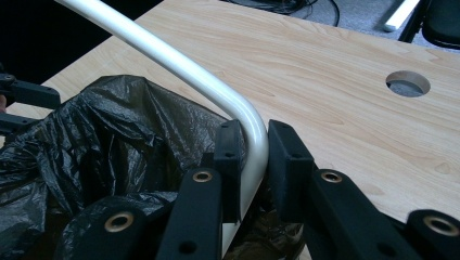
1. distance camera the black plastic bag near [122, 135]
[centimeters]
18 cm, roughly.
